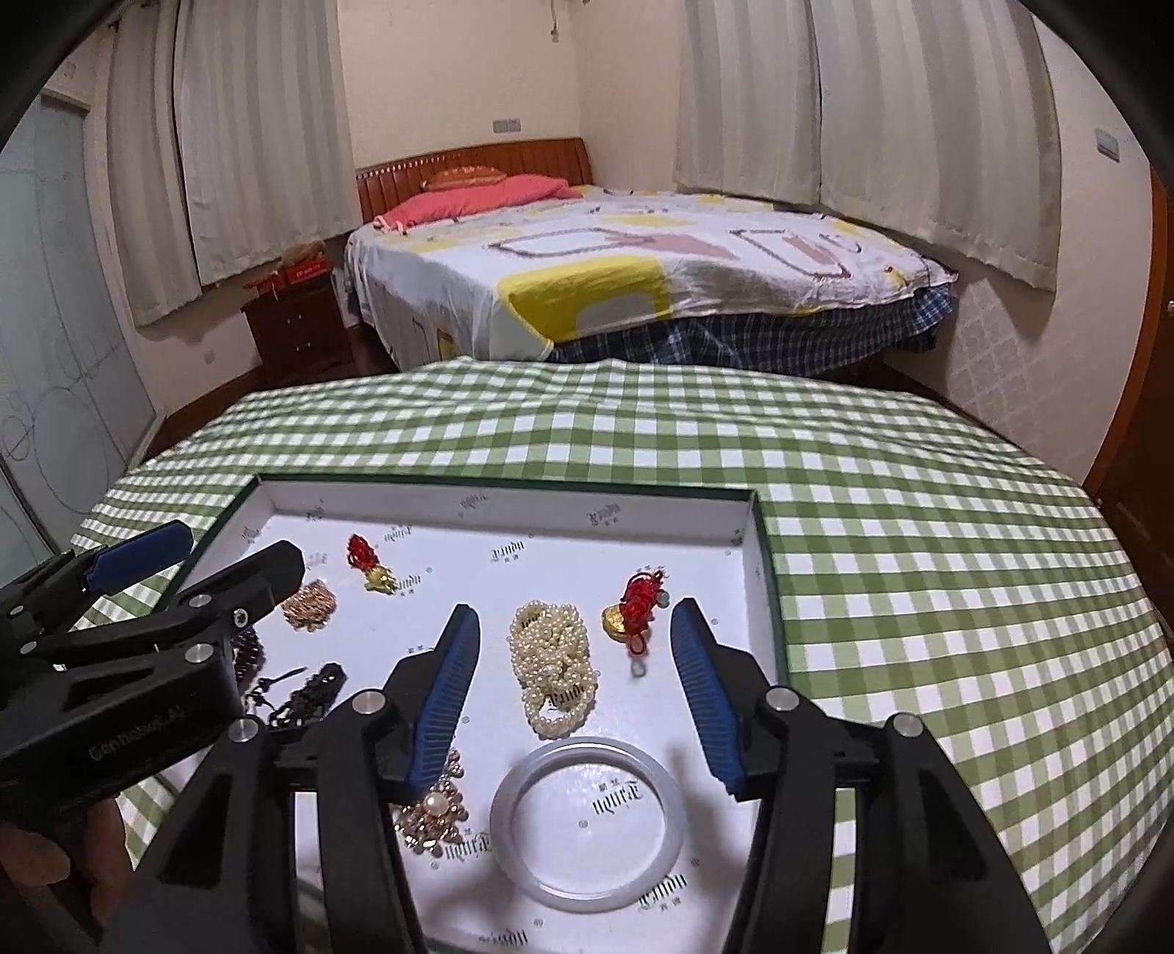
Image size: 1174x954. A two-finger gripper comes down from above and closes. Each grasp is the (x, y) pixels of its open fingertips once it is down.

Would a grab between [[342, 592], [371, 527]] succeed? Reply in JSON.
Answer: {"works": true}

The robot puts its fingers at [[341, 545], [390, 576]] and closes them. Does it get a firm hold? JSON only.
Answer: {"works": false, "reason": "slips"}

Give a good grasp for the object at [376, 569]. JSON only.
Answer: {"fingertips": [[332, 585], [397, 535]]}

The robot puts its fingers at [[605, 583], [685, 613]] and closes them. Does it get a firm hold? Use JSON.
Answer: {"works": true}

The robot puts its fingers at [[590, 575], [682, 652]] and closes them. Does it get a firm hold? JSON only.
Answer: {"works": true}

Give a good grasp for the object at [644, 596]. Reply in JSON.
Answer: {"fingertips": [[587, 580], [696, 628]]}

